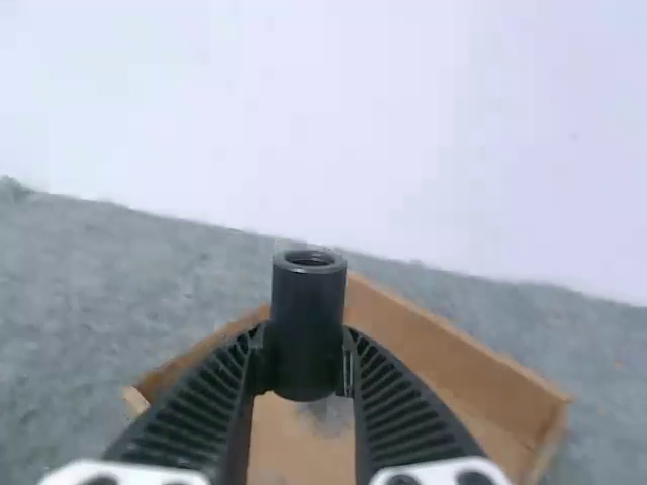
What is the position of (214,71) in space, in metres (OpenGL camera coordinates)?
(-0.091, 0.146, -0.399)

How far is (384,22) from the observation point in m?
0.346

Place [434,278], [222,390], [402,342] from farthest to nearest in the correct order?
[434,278] > [402,342] > [222,390]

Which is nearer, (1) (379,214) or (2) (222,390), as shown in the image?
(2) (222,390)

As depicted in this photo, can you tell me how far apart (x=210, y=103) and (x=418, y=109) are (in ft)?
0.604

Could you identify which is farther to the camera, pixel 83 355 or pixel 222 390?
pixel 83 355

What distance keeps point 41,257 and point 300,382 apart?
1.280 ft

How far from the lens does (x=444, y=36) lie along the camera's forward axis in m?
0.341

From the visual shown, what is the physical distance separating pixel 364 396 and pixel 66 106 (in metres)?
0.465

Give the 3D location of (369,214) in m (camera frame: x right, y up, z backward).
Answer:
(0.048, 0.023, -0.441)

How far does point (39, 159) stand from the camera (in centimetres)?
49.0

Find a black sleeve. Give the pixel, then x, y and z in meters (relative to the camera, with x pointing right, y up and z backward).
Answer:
[308, 319], at (-0.003, -0.020, -0.116)

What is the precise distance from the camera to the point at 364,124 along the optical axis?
15.49 inches

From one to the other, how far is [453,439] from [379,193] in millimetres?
354

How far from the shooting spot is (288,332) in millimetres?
117

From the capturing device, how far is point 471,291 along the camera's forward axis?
1.382 feet

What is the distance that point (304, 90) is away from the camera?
1.276ft

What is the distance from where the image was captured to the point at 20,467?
0.253 m
